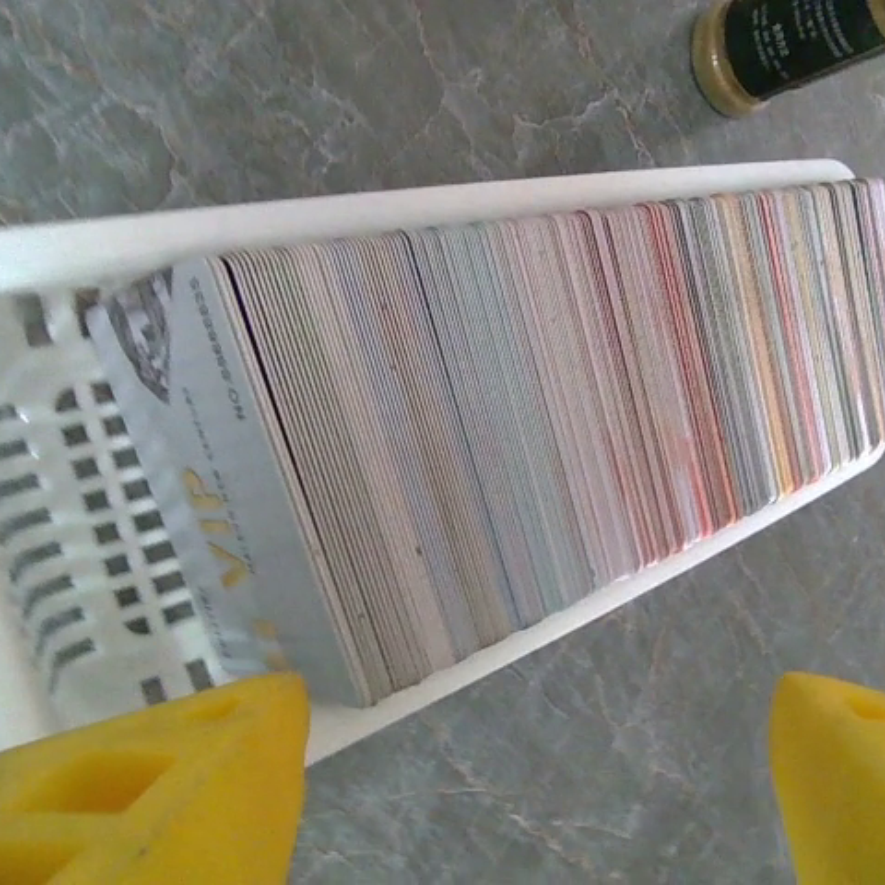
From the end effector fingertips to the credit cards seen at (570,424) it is 75 mm.
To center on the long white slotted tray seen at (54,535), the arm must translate left.
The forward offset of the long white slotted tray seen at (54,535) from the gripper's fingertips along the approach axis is 56 mm.
